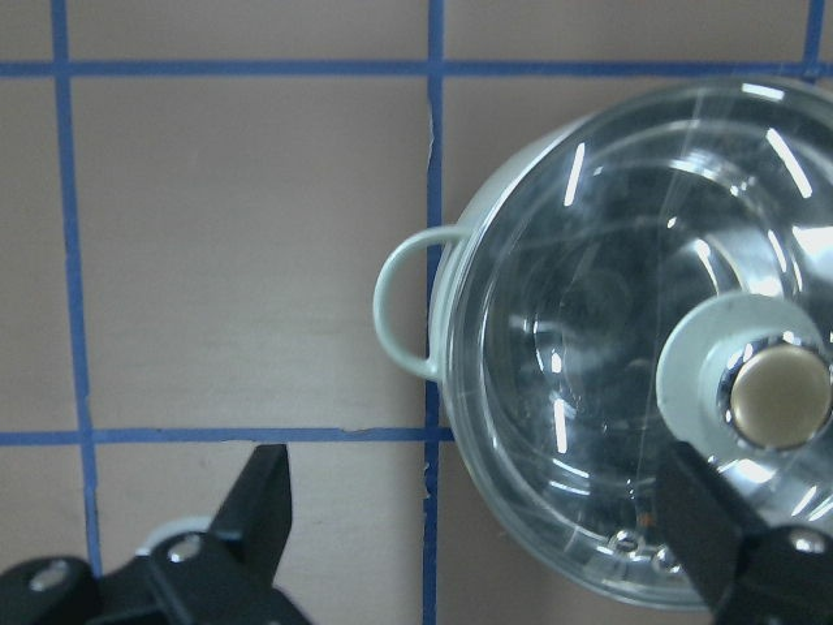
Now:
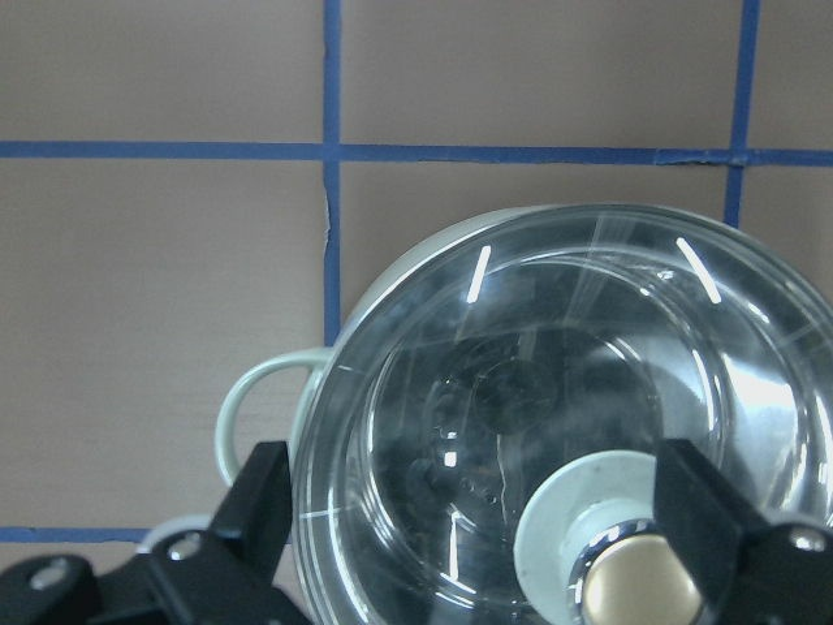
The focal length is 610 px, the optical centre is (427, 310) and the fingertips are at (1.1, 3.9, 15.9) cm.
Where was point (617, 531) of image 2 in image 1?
[751, 348]
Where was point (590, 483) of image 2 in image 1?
[723, 317]
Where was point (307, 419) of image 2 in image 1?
[458, 290]
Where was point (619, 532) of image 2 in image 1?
[753, 348]
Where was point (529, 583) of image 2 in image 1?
[670, 409]
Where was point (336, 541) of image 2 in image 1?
[489, 420]
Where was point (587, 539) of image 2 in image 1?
[725, 362]
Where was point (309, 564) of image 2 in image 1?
[469, 440]
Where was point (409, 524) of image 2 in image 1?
[525, 414]
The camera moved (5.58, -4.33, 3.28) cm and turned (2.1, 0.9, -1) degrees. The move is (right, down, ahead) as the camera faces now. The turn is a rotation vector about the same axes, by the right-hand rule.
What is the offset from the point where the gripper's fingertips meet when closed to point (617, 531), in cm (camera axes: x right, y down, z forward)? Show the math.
In image 1: (751, 348)
Lens distortion: small
Without the rotation = (751, 348) rotated by (-2.1, -0.9, 1) degrees = (739, 376)
Parallax in y = 376 - 531 = -155 px
Pixels from centre = 376 - 310 = 66 px
Depth = (focal length * move down - pixels from centre * move ahead) / parallax = (610 * (-4.33) - 66 * 3.28) / (-155) = (-2641.3 - 216.48) / (-155) = -2857.78 / (-155) = 18.4 cm
Right of the camera = (x - centre x) * depth / focal length = (617 - 427) * 18.4 / 610 = 5.7 cm
Down from the camera = (y - centre y) * depth / focal length = (531 - 310) * 18.4 / 610 = 6.7 cm
From the fingertips = (right, down, depth) - fingertips = (5.7, 6.7, 18.4) - (1.1, 3.9, 15.9) = (4.6, 2.8, 2.5) cm
Between the fingers? no
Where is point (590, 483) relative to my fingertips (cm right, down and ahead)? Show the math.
In image 1: (723, 317)
Lens distortion: small
Without the rotation = (723, 317) rotated by (-2.1, -0.9, 1) degrees = (711, 344)
Parallax in y = 344 - 483 = -139 px
Pixels from centre = 344 - 310 = 34 px
Depth = (focal length * move down - pixels from centre * move ahead) / parallax = (610 * (-4.33) - 34 * 3.28) / (-139) = (-2641.3 - 111.52) / (-139) = -2752.82 / (-139) = 19.8 cm
Right of the camera = (x - centre x) * depth / focal length = (590 - 427) * 19.8 / 610 = 5.3 cm
Down from the camera = (y - centre y) * depth / focal length = (483 - 310) * 19.8 / 610 = 5.6 cm
From the fingertips = (right, down, depth) - fingertips = (5.3, 5.6, 19.8) - (1.1, 3.9, 15.9) = (4.2, 1.7, 3.9) cm
Between the fingers? no
